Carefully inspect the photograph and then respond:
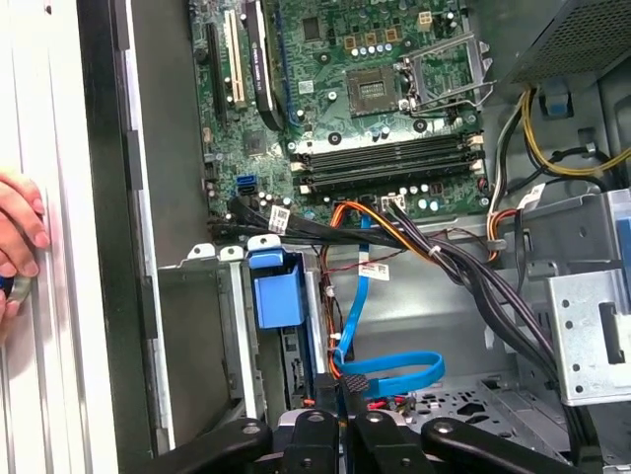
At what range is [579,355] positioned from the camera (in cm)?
18.3

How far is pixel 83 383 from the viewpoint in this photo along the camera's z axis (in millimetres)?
379

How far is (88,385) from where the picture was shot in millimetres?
378

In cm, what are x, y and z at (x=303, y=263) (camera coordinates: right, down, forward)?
(-0.5, 1.2, 21.6)

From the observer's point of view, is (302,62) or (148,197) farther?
(302,62)

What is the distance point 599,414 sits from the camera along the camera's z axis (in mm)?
209

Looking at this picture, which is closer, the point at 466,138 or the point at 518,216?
the point at 518,216

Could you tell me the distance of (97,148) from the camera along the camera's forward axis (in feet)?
0.655

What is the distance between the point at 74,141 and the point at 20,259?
12.6cm

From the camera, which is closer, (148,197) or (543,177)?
(148,197)

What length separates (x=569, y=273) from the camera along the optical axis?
0.228 m

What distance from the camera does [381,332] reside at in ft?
1.157

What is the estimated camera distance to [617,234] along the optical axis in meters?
0.186

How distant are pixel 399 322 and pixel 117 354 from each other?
23.7 centimetres

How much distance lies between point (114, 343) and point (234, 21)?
0.296m

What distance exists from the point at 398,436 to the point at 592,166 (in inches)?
13.29

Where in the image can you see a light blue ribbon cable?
(416, 378)

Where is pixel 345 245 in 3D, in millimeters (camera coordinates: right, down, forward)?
(25, 3, 307)
